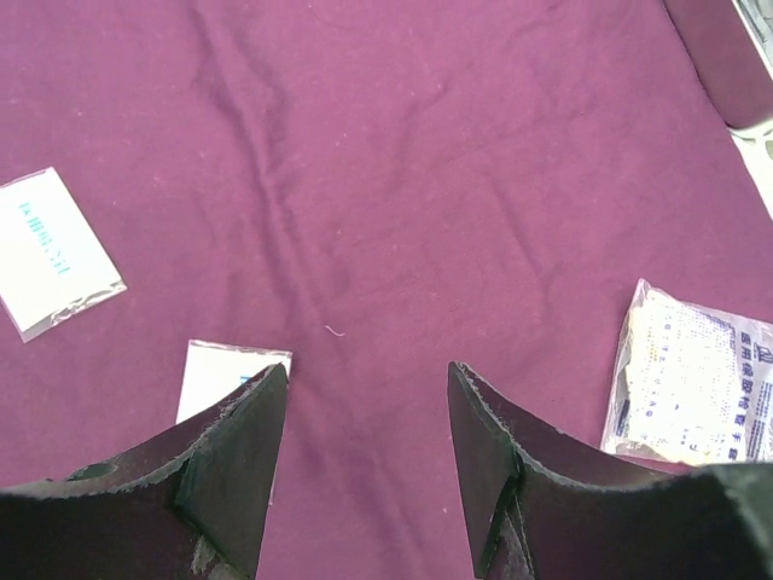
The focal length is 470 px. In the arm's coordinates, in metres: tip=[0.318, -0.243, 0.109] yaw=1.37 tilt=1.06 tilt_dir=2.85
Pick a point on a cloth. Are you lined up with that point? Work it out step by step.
Cloth: pixel (433, 180)
Spot straight below the gripper: (346, 379)
Gap right in the picture ≈ 0.046 m
Gap up in the picture ≈ 0.113 m
Picture right, in the arm's axes = (cos(yaw), sin(yaw)) = (cos(1.37), sin(1.37)) = (0.199, 0.980)
Picture up, in the arm's axes = (-sin(yaw), cos(yaw)) = (-0.980, 0.199)
Move = gap right × picture right + gap up × picture up = 0.046 × (0.199, 0.980) + 0.113 × (-0.980, 0.199) = (-0.102, 0.068) m
Target = tip + move = (0.318, -0.243) + (-0.102, 0.068) = (0.216, -0.175) m
Distance to move = √((-0.102)² + 0.068²) = 0.123 m
Lined up (within 0.02 m)? 0.123 ≥ 0.02, so no
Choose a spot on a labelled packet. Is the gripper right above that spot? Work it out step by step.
Labelled packet: pixel (693, 365)
Spot straight below the gripper: (346, 379)
Gap right in the picture ≈ 0.187 m
Gap up in the picture ≈ 0.008 m
Picture right, in the arm's axes = (cos(yaw), sin(yaw)) = (cos(1.37), sin(1.37)) = (0.199, 0.980)
Picture up, in the arm's axes = (-sin(yaw), cos(yaw)) = (-0.980, 0.199)
Move = gap right × picture right + gap up × picture up = 0.187 × (0.199, 0.980) + 0.008 × (-0.980, 0.199) = (0.029, 0.185) m
Target = tip + move = (0.318, -0.243) + (0.029, 0.185) = (0.347, -0.058) m
Distance to move = √(0.029² + 0.185²) = 0.187 m
Lined up (within 0.02 m)? 0.187 ≥ 0.02, so no
